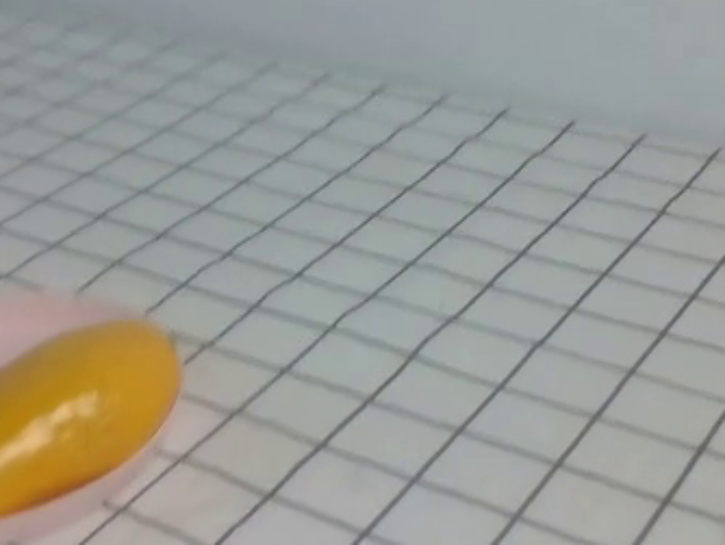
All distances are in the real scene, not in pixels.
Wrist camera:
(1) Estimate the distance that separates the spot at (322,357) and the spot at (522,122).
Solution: The distance is about 0.295m.
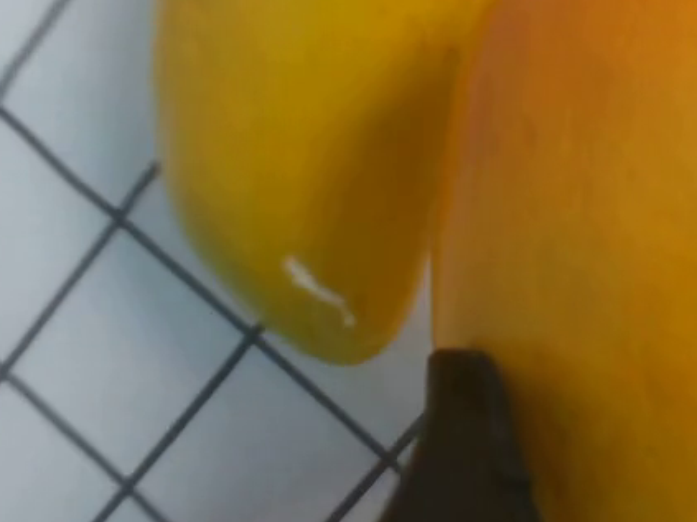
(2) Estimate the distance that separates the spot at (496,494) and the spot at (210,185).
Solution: The distance is about 0.109m.
